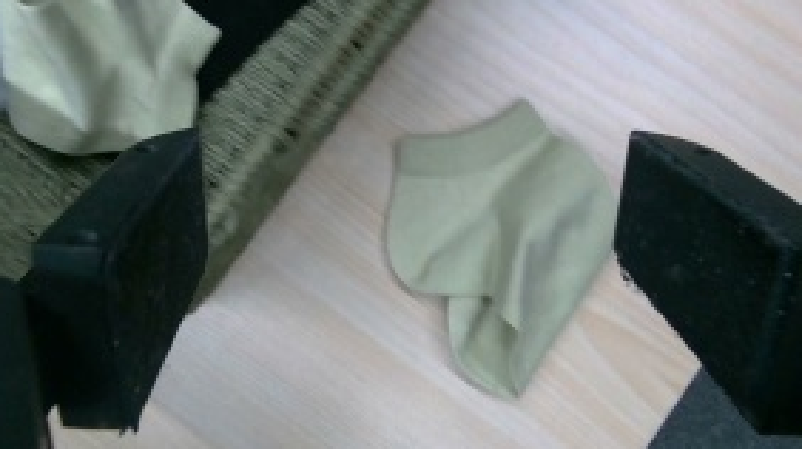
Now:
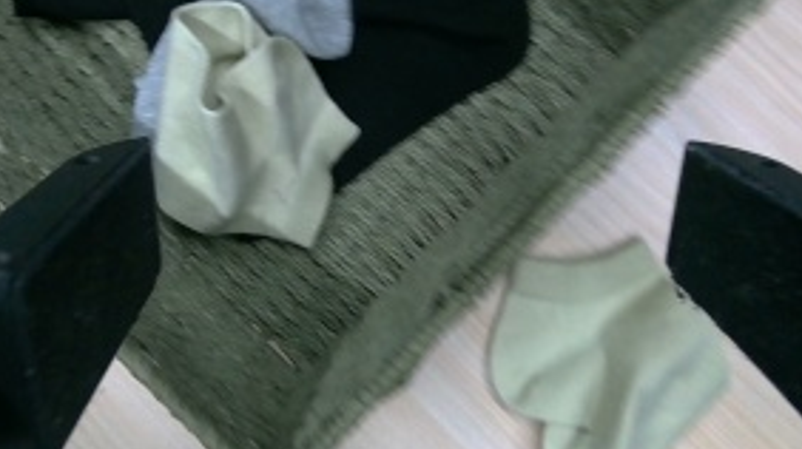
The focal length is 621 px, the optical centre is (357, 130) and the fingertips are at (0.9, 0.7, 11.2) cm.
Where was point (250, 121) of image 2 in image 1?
[90, 25]
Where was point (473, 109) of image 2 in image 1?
out of view
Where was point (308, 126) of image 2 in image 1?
[163, 32]
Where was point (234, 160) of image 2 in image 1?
[72, 62]
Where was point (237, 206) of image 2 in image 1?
[95, 118]
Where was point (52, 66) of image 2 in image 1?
out of view
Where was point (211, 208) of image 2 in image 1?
[69, 125]
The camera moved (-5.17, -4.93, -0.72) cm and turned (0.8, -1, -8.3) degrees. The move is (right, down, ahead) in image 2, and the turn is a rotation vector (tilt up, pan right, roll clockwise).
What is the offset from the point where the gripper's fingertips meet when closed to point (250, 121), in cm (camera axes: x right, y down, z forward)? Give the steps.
Match in image 1: (90, 25)
Lens distortion: small
Without the rotation = (90, 25) rotated by (-0.8, 1, 8.3) degrees = (120, -2)
Disparity in x = 120 − 250 = -130 px
Pixels from centre = 120 − 357 = -237 px
Depth = (focal length × move right − pixels from centre × move ahead) ÷ disparity = (621 × (-5.17) − (-237) × (-0.72)) ÷ (-130) = (-3210.57 − 170.64) ÷ (-130) = -3381.21 ÷ (-130) = 26.0 cm
Right of the camera = (x − centre x) × depth ÷ focal length = (250 − 357) × 26.0 ÷ 621 = -4.5 cm
Down from the camera = (y − centre y) × depth ÷ focal length = (121 − 130) × 26.0 ÷ 621 = -0.4 cm
From the fingertips = (right, down, depth) − fingertips = (-4.5, -0.4, 26.0) − (0.9, 0.7, 11.2) = (-5.4, -1.1, 14.8) cm
Between the fingers? no
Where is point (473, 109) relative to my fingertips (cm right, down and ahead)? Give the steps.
Match in image 1: out of view, so can't triangulate
Depth by eye ≈ 29.8 cm
Right of the camera = (x − centre x) × depth ÷ focal length = (473 − 357) × 29.8 ÷ 621 = 5.6 cm
Down from the camera = (y − centre y) × depth ÷ focal length = (109 − 130) × 29.8 ÷ 621 = -1.0 cm
From the fingertips = (right, down, depth) − fingertips = (5.6, -1.0, 29.8) − (0.9, 0.7, 11.2) = (4.7, -1.7, 18.6) cm
Between the fingers? no
